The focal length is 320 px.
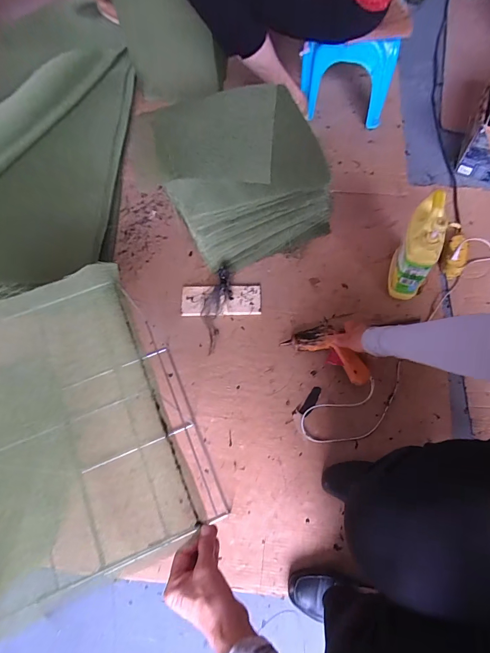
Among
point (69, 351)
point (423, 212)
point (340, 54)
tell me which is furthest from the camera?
point (340, 54)

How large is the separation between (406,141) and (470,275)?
535 millimetres

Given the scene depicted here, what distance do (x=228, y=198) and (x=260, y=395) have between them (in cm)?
42.9

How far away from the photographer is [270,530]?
593 mm

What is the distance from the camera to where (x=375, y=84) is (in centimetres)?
109.6

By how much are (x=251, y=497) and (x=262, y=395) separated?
0.222m

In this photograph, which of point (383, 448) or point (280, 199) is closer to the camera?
point (383, 448)

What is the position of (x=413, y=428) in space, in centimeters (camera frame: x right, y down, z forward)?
(38.2, 23.4, 66.0)

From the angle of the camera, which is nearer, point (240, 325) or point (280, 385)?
point (280, 385)

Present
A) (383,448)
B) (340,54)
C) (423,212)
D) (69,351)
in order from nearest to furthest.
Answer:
(69,351)
(383,448)
(423,212)
(340,54)

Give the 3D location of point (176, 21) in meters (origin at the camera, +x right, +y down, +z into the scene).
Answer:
(-0.160, -0.763, 1.005)

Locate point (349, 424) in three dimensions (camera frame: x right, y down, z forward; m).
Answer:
(0.238, 0.225, 0.676)

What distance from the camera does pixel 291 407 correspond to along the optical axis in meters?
0.715

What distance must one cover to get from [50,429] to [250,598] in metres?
0.471

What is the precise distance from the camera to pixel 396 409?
68.3cm

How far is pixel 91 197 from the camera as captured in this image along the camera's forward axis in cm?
101.5

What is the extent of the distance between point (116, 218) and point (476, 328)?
3.094 feet

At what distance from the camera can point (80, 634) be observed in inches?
21.36

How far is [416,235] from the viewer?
688 mm

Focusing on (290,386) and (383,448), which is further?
(290,386)

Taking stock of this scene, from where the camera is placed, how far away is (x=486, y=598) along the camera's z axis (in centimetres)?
19.9

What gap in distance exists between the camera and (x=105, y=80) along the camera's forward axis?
1.156m

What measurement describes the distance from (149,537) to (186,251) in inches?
27.46
